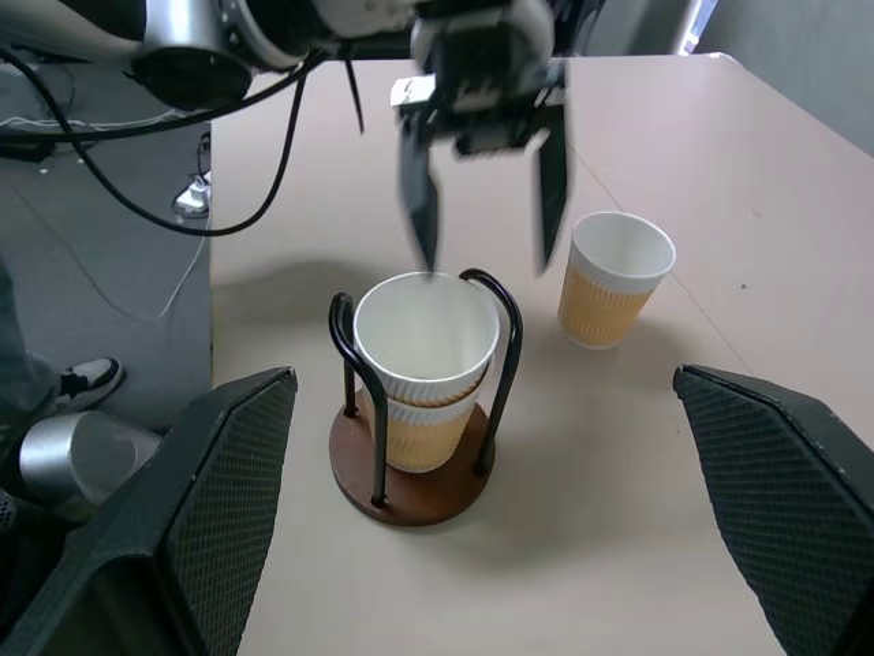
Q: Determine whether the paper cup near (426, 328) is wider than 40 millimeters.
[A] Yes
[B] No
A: A
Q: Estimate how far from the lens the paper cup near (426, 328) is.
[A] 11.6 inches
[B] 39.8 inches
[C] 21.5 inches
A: A
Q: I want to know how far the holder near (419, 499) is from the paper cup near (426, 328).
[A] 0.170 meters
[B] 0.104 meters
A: B
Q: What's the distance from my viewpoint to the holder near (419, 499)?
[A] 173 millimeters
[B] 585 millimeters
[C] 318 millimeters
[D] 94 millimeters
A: C
